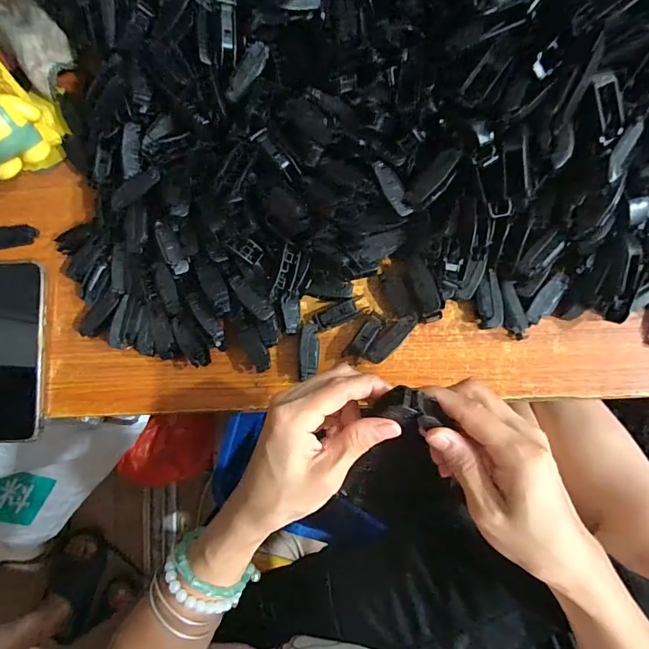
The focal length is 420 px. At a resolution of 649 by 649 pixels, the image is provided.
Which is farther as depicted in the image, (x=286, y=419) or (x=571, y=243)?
(x=571, y=243)

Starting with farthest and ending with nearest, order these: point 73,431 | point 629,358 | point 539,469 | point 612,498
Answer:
point 73,431 > point 612,498 > point 629,358 > point 539,469

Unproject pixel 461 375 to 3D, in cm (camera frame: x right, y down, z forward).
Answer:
(11.3, 4.5, 36.0)

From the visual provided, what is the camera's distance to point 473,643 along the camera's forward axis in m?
0.299

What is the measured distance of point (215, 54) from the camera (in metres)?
0.341

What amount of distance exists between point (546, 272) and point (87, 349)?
1.316 ft

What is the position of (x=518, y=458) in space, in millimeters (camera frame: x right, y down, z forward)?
(101, 72, 226)

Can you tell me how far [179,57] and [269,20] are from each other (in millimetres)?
80

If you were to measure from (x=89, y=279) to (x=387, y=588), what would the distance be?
0.371m

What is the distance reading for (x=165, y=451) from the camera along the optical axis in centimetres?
81.3

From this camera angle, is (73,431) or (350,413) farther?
(73,431)

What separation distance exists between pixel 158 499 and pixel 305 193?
829 millimetres

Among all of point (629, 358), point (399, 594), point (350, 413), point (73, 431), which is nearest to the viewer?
point (350, 413)

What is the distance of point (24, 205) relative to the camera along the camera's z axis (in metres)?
0.401

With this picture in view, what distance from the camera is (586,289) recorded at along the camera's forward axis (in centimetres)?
34.9

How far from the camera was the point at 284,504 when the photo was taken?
240 mm

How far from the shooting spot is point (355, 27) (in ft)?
1.256

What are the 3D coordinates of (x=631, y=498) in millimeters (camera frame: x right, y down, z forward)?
(292, 170, 417)

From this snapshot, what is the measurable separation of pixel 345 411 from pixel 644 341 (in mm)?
264

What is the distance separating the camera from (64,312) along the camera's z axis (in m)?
0.378

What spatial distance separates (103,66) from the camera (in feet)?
1.151

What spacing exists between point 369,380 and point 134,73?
0.313 m

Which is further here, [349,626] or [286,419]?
[349,626]
